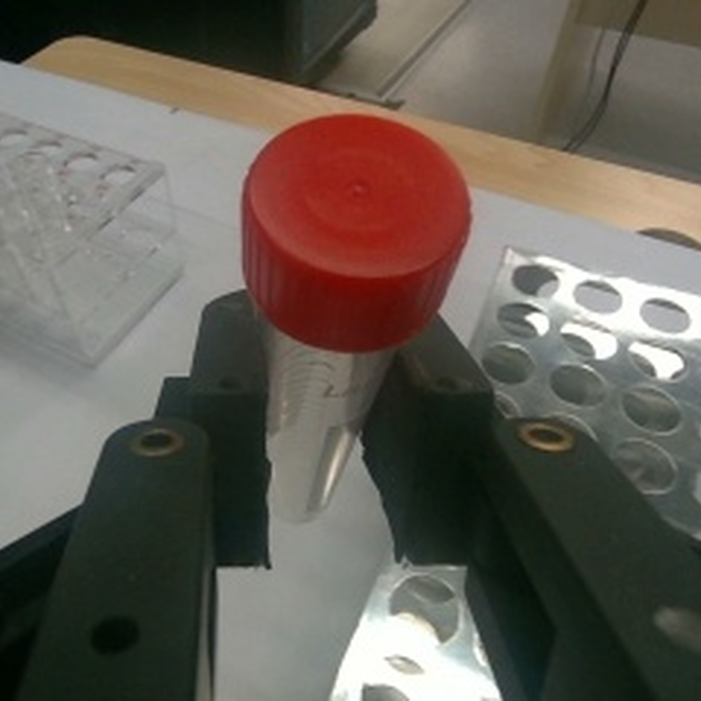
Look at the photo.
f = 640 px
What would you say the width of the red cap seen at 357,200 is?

0.7 in wide.

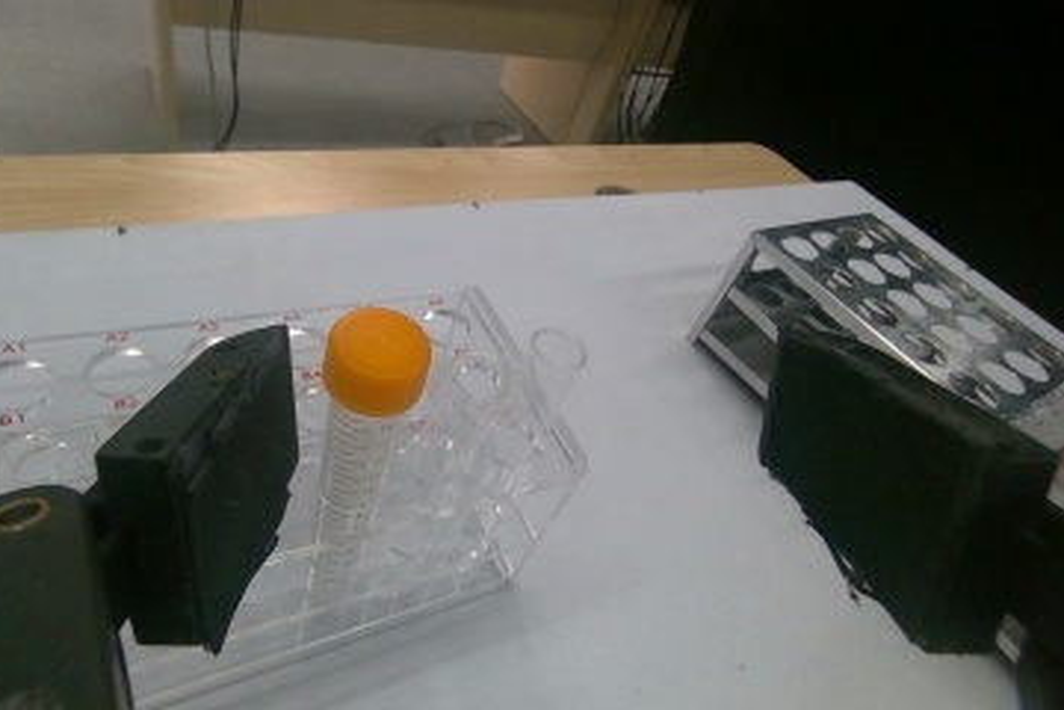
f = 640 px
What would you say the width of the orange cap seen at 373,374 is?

0.8 in wide.

